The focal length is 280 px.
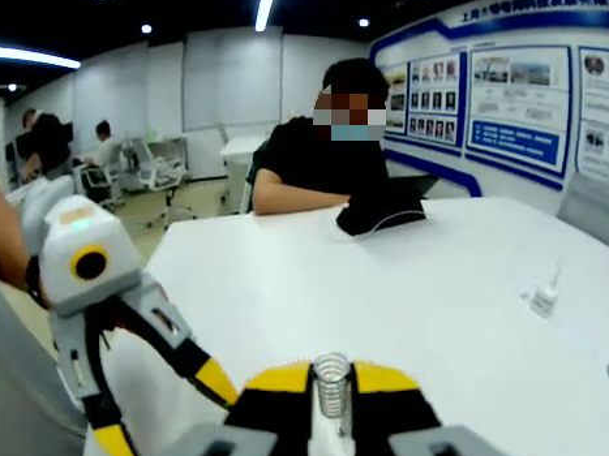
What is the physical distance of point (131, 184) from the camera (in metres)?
3.932

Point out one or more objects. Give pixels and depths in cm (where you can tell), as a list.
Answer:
- person (348, 154): 78.6 cm
- spring (331, 383)

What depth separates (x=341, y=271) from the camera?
42.6cm

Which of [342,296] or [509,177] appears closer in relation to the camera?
[342,296]

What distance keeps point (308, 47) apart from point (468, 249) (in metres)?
4.729

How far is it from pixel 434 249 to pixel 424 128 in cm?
305.7

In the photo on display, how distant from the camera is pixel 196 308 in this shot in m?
0.343

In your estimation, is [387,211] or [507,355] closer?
[507,355]

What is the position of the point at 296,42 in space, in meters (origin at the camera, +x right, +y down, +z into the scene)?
(-0.215, -3.175, 3.924)

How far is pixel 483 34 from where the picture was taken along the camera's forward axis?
1.726m

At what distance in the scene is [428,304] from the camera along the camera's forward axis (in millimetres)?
336

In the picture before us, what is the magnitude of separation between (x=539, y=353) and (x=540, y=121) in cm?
218.2

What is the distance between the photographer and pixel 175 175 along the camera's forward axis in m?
2.435

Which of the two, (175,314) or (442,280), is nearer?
(175,314)

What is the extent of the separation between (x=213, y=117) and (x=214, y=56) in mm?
1089

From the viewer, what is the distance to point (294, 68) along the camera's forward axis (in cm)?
408.9

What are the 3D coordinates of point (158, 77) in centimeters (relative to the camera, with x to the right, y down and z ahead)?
(-253.4, -252.4, 365.9)

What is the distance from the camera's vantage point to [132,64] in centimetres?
342.9
